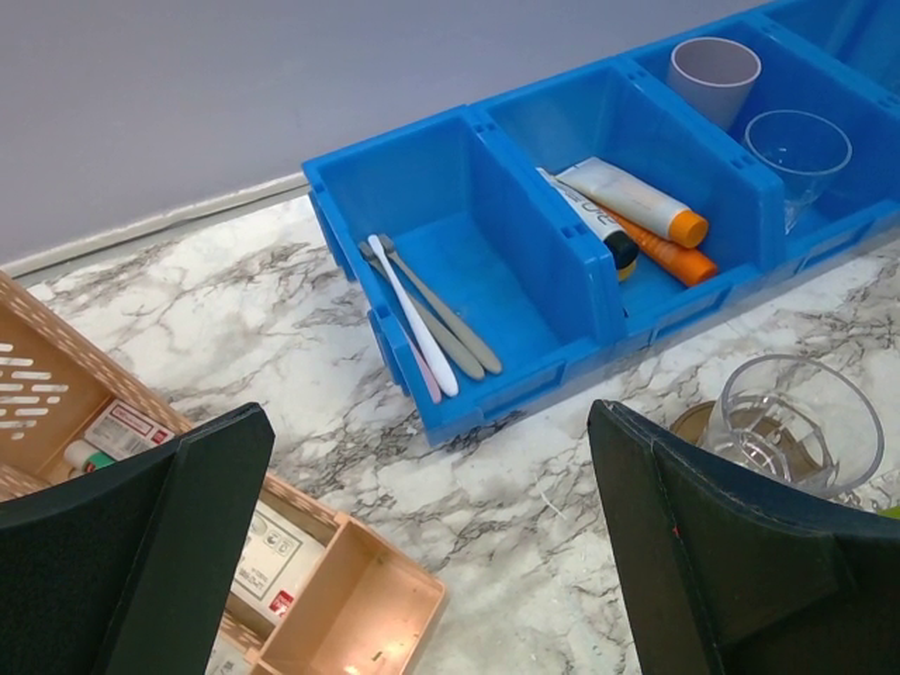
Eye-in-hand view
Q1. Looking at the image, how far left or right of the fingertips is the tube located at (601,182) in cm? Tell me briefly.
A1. It's 15.2 cm to the right.

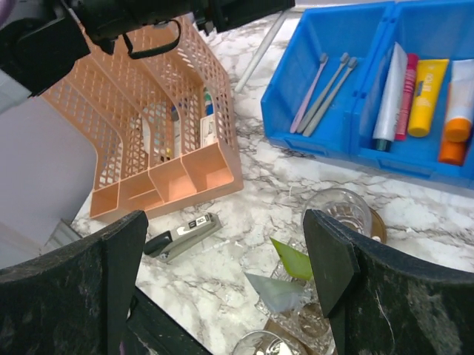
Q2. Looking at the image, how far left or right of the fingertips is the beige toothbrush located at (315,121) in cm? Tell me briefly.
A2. It's 15.4 cm to the right.

